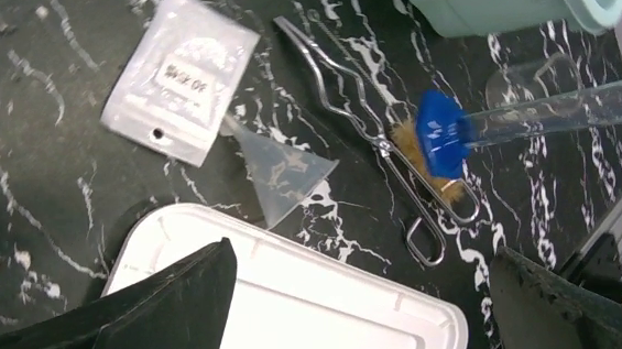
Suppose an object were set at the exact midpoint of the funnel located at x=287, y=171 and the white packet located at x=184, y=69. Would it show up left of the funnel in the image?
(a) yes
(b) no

(a)

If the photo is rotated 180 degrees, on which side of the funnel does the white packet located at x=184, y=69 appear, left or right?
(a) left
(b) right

(b)

